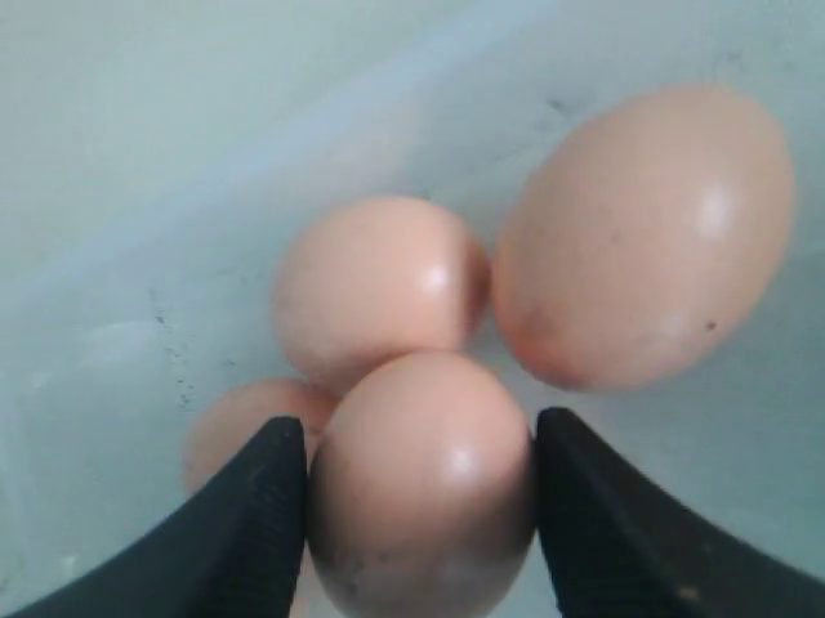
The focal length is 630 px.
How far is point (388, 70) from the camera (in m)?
0.164
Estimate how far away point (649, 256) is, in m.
0.088
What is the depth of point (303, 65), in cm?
17.7
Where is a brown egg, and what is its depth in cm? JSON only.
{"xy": [642, 243], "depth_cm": 8.9}
